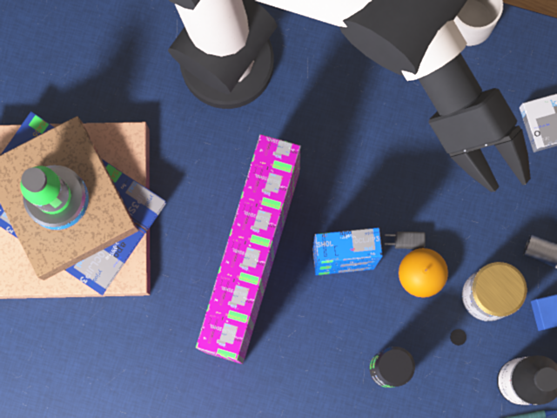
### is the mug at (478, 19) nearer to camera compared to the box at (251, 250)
No.

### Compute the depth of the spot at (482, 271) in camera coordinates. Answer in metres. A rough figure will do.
1.7m.

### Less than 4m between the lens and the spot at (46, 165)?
Yes.

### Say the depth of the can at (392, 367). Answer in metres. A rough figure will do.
1.7m.

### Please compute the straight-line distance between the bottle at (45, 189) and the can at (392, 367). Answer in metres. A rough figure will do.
0.5m.

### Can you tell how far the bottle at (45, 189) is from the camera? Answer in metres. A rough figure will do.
1.6m.

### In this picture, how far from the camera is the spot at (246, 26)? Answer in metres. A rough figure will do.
1.7m.

